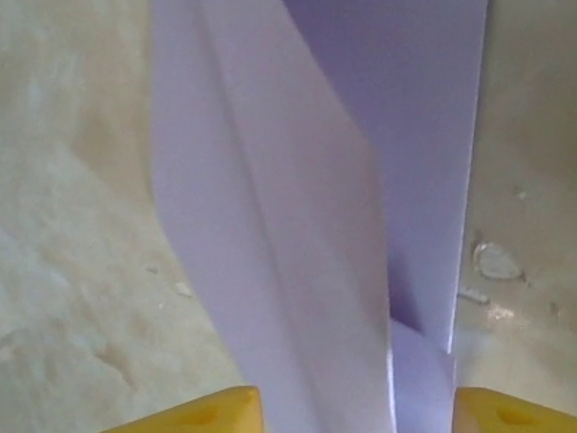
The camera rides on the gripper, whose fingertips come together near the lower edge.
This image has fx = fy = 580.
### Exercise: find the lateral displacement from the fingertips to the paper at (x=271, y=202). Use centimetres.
left: 2.0

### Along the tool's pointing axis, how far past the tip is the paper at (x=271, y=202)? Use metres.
0.052

